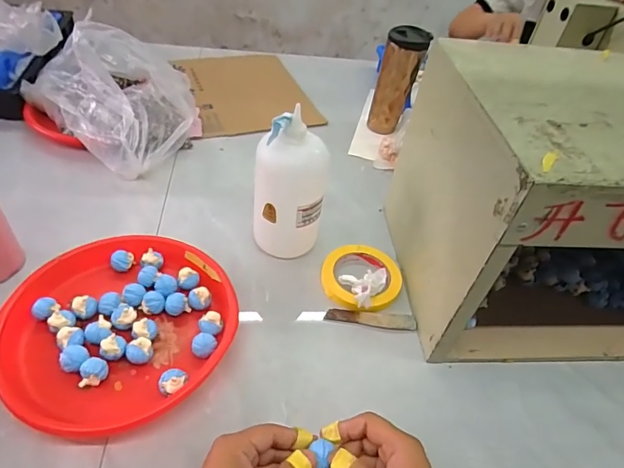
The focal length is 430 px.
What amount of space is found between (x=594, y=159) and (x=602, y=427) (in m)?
0.327

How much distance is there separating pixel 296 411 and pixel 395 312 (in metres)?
0.188

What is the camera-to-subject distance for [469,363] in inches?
21.06

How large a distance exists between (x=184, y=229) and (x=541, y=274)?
527 mm

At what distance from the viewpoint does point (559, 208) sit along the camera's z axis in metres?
0.358

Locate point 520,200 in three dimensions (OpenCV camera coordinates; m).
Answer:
(0.170, -0.028, 0.354)

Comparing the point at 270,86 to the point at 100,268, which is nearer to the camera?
the point at 100,268

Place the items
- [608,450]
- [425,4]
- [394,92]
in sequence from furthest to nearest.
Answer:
1. [425,4]
2. [394,92]
3. [608,450]

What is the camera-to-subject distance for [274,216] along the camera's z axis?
56.8cm

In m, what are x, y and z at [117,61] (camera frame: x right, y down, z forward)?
(-0.321, -0.284, 0.718)

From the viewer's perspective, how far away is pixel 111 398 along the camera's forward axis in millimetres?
456

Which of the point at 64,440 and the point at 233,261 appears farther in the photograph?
the point at 233,261

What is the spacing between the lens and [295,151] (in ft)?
1.721

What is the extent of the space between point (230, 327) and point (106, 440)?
16.3 centimetres

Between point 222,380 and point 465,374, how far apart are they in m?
0.288

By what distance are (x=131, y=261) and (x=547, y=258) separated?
584 millimetres

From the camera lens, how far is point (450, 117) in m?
0.490

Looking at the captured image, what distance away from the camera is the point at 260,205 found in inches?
22.50

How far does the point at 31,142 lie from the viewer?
732 mm

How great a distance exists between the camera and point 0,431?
42.0 cm

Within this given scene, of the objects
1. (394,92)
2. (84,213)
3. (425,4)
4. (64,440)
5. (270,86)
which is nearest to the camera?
(64,440)

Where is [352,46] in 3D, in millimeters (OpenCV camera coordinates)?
(190, -888, 2056)
